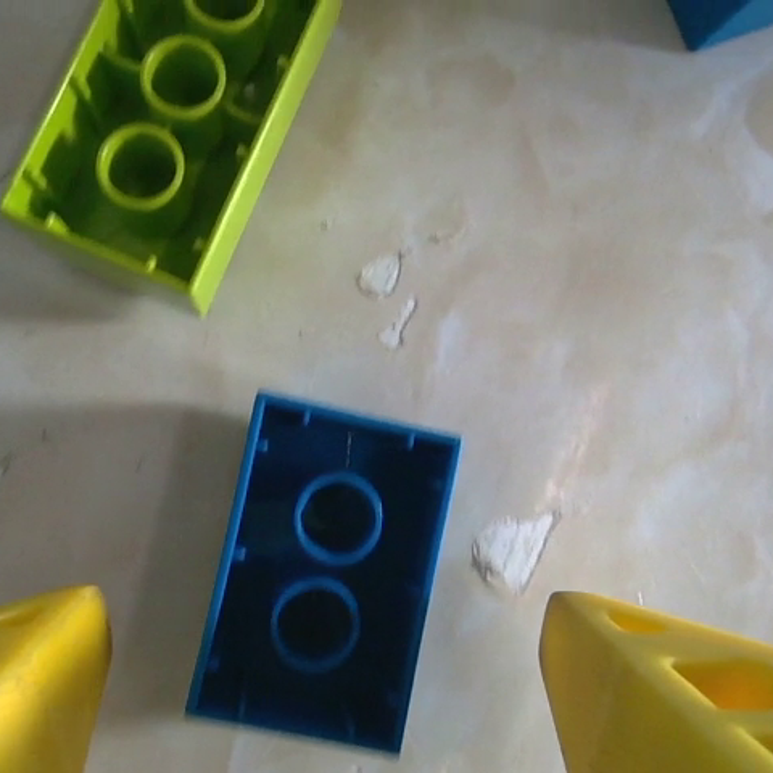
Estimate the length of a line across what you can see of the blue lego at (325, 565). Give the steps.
Physical span ≈ 4.7 cm
Opposite edges: (292, 732), (355, 416)
Span in pixels = √((355 − 292)² + (732 − 416)²) = 322 px
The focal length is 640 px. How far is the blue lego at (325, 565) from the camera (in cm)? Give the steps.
Distance = focal length × physical span / span in pixels = 640 × 4.7 / 322 = 9.3 cm
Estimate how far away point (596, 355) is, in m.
0.123
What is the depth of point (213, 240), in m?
0.093
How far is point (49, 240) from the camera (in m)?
0.099
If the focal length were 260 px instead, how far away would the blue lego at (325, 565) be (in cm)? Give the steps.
Distance = focal length × physical span / span in pixels = 260 × 4.7 / 322 = 3.8 cm
